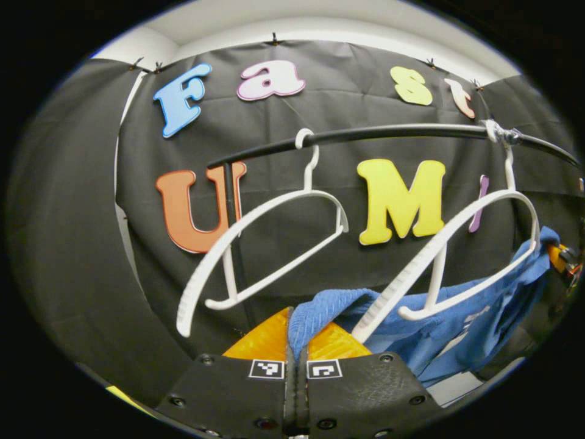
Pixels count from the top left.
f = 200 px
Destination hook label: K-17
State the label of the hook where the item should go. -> The item should go on the hook labelled K-17.
Find the distance between the black rail @ (397, 132) and pixel (385, 209). Answer in metres. -> 0.418 m
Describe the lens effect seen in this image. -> Fisheye distortion with dark corners
Would pixel (397, 198) be more than 0.8 m from the camera in this shot? Return a boolean. -> False
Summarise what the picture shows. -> A gripper holds blue fabric near two white hangers on a black rail, with colourful letters on a dark cloth backdrop behind them.
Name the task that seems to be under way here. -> Hanging up a blue garment
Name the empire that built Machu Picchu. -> The Inca Empire
camera to the black rail @ (397, 132) distance pls
Answer in metres. -> 0.160 m
Out of pixel (315, 96) and pixel (334, 364), which one is the farther away? -> Pixel (315, 96)
